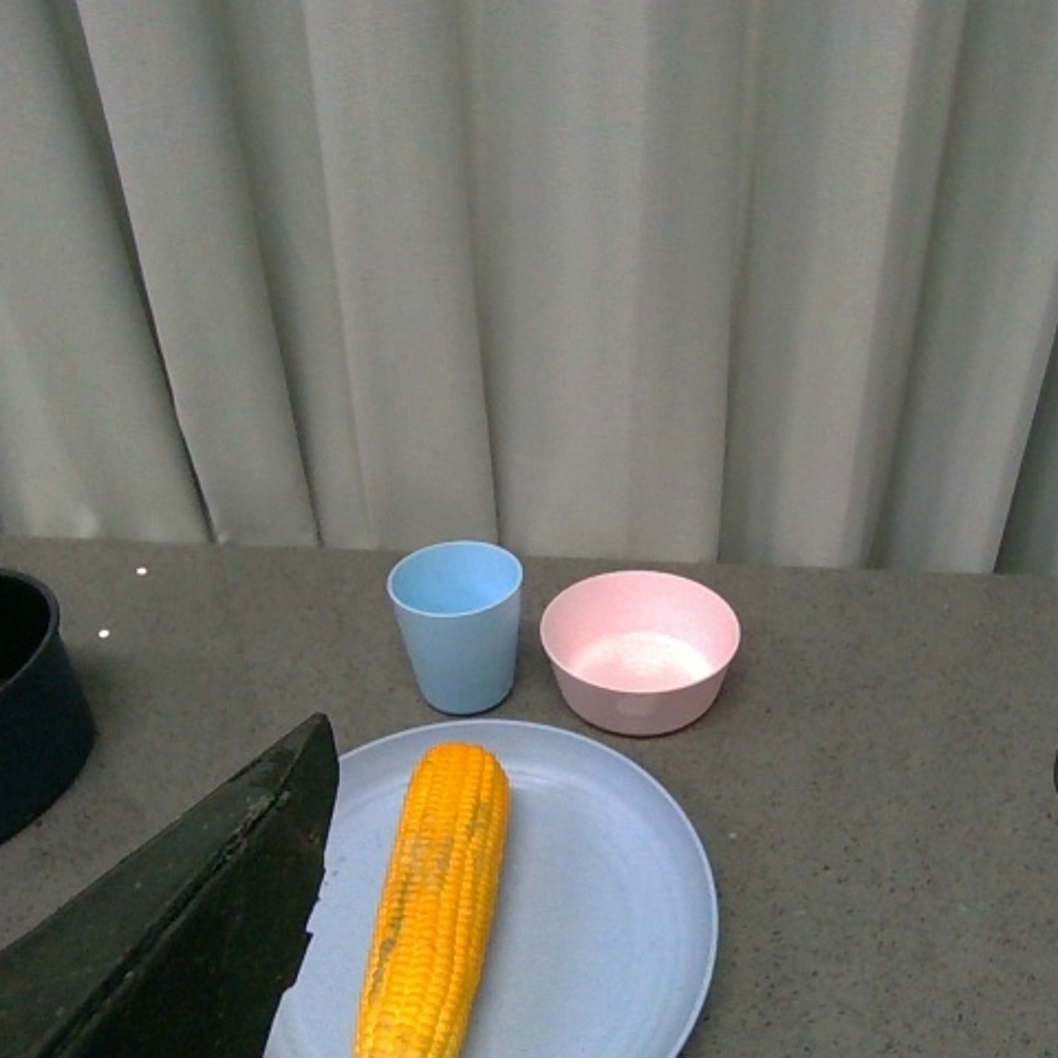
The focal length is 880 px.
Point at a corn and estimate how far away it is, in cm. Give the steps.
Position in the image: (446, 858)
Endpoints: (381, 894), (492, 916)
Apparent size = √((492 - 381)² + (916 - 894)²) = 113 px
Physical size ≈ 4.7 cm
Depth = focal length · physical size / apparent size = 880 · 4.7 / 113 = 36.6 cm
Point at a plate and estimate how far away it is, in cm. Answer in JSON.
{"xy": [602, 946], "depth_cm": 39.1}
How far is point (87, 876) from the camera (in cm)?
43.4
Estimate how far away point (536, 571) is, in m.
0.67
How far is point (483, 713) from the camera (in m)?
0.54
